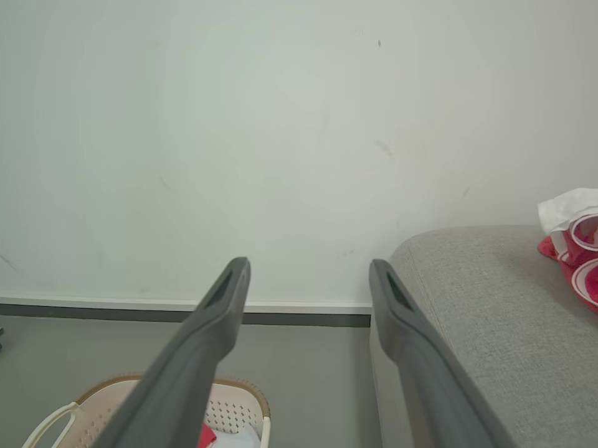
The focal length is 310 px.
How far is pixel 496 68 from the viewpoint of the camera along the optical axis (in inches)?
18.85

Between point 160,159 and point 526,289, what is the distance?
2.055 feet

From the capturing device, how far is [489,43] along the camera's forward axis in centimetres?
46.6

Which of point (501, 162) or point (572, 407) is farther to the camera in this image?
point (501, 162)

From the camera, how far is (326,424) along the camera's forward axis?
1.709ft

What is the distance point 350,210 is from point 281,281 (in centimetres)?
23.9

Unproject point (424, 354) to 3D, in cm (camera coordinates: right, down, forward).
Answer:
(2.9, 3.0, 6.5)

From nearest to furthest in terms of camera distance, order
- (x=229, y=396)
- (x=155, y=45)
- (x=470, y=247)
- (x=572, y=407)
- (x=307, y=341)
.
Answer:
(x=572, y=407) < (x=470, y=247) < (x=229, y=396) < (x=155, y=45) < (x=307, y=341)

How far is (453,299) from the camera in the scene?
1.044 feet

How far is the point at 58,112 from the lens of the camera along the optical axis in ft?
1.929

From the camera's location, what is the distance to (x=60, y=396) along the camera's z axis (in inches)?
23.58

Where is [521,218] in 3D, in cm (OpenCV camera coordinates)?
(44.9, -1.3, 57.8)

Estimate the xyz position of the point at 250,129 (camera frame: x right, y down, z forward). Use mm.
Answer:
(-88, -170, 566)

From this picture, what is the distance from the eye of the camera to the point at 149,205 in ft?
2.144

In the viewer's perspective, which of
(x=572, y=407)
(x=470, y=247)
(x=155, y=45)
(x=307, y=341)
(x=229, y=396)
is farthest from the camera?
(x=307, y=341)

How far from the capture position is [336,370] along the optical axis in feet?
2.060

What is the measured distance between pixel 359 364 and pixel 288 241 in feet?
1.034

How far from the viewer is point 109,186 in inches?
25.37

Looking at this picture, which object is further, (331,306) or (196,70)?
(331,306)

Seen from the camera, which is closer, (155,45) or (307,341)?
(155,45)

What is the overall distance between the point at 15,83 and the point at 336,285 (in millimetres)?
745

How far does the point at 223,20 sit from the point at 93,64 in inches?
9.76

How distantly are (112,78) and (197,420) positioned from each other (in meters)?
0.647
